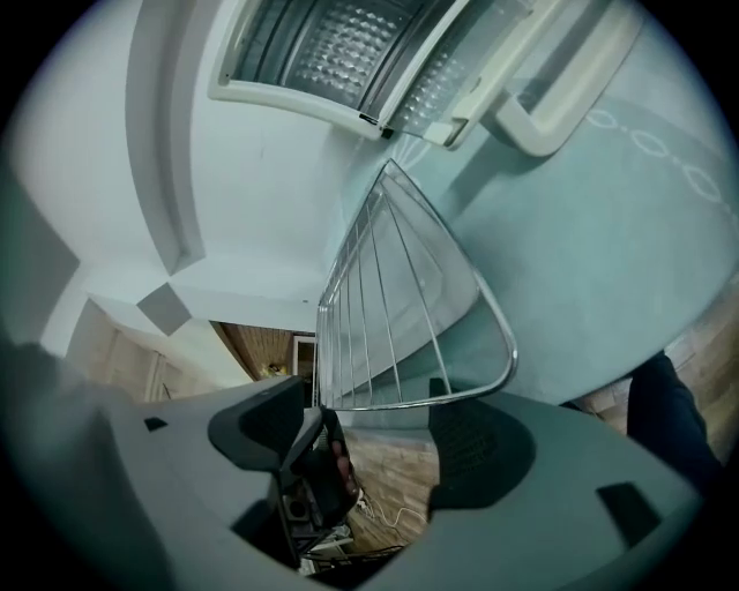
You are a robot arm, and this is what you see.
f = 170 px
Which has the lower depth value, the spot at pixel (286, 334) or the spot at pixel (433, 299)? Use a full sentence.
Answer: Checking the spot at pixel (286, 334) against the spot at pixel (433, 299), the one with less depth is the spot at pixel (433, 299).
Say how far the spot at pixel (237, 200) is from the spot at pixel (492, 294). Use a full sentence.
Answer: The Euclidean distance from the spot at pixel (237, 200) to the spot at pixel (492, 294) measures 80.5 cm.
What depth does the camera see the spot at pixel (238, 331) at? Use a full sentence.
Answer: Relative to the camera, the spot at pixel (238, 331) sits at a depth of 145.3 cm.
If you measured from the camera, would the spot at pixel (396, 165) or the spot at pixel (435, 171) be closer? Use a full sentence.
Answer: Comparing how far the spot at pixel (396, 165) and the spot at pixel (435, 171) are from the camera, the nearer is the spot at pixel (435, 171).
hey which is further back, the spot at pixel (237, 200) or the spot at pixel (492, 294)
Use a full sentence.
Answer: Ranking the spot at pixel (237, 200) and the spot at pixel (492, 294) by depth, the farther comes out as the spot at pixel (237, 200).
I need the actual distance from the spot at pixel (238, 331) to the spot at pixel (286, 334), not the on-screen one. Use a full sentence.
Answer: Between the spot at pixel (238, 331) and the spot at pixel (286, 334), the distance is 48.5 cm.
